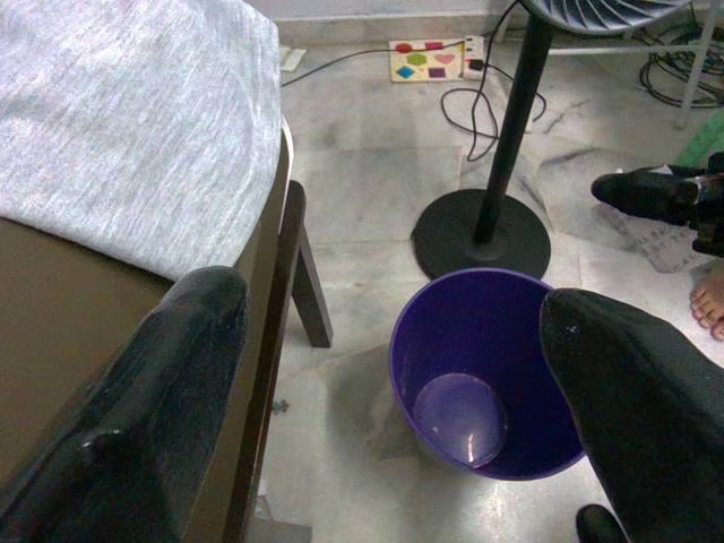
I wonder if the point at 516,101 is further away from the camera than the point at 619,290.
No
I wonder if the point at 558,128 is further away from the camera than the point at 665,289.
Yes
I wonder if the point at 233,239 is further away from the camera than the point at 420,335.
No
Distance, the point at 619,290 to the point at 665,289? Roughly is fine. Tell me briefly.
95 mm or so.
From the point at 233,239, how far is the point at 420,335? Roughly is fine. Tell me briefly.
roughly 492 mm
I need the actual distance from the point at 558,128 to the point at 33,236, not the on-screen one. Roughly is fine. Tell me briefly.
They're about 1198 mm apart.
